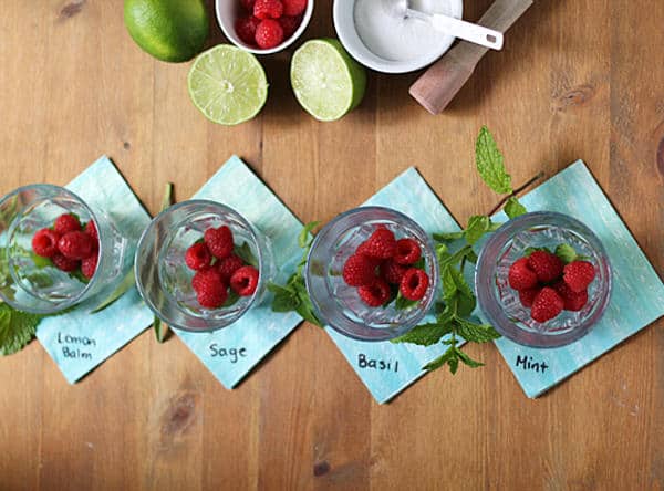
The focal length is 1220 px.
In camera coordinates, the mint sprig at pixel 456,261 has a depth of 32 inches.
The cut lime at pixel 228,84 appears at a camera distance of 32 inches.
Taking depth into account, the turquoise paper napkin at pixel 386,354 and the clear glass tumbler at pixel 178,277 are 6 inches apart.
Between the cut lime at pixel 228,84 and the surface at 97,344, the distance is 8 inches.
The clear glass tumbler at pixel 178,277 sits 33 inches from the camera.
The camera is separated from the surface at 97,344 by 34 inches.
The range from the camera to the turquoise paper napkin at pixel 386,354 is 33 inches.
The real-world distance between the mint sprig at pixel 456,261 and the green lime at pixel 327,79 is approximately 6 inches.
